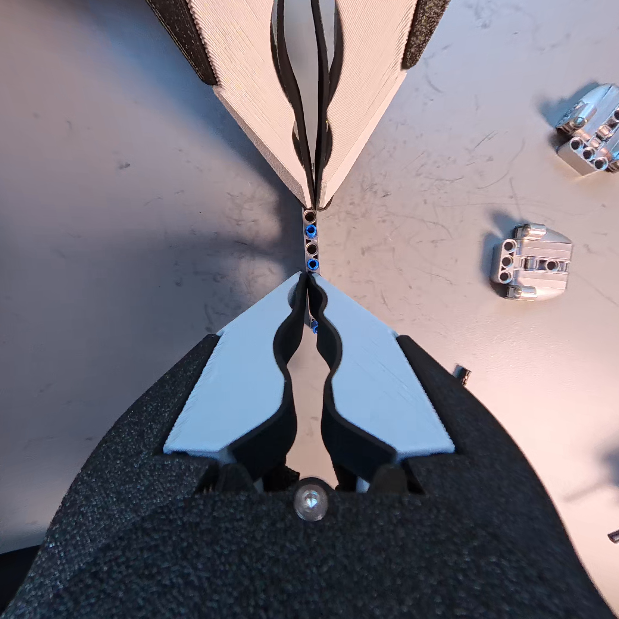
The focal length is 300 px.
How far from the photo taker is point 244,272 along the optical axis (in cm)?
16.8

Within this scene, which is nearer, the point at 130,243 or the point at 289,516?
the point at 289,516

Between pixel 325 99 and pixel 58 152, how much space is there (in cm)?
15.6

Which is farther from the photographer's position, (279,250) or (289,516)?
(279,250)

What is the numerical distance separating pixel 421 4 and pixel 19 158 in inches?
8.04

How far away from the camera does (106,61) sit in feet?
0.52

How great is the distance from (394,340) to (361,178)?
10.6 centimetres

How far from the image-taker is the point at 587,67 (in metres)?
0.16

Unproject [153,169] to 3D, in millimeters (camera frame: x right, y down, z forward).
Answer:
(-84, -76, 164)

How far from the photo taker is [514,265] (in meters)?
0.16

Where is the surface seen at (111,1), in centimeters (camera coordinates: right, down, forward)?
(-10.3, -16.0, 15.6)

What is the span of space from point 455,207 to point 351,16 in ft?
0.36

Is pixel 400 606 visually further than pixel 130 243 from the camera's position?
No

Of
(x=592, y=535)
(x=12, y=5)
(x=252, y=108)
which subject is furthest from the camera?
(x=592, y=535)

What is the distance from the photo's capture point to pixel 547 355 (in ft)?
0.56

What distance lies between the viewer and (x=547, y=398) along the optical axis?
0.17 metres

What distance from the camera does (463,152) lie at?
0.530ft

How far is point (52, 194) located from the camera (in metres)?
0.17

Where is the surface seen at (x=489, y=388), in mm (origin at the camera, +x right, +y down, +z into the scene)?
(104, 46, 172)

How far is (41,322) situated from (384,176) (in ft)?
0.68

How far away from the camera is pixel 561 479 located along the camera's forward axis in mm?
176

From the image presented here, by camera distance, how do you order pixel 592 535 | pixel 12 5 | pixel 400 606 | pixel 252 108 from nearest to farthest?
pixel 400 606
pixel 252 108
pixel 12 5
pixel 592 535

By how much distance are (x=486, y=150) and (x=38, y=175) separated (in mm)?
243
